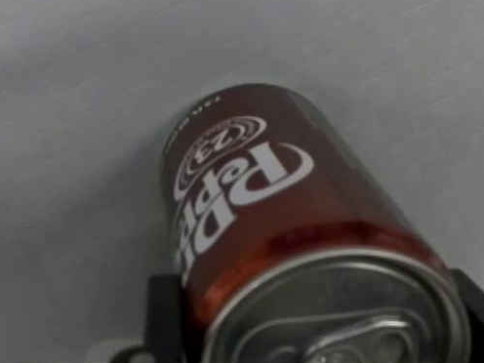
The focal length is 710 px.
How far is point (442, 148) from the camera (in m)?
0.235
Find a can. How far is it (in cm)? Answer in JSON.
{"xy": [328, 325], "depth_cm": 14.1}
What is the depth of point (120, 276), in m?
0.248
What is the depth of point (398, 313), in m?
0.140
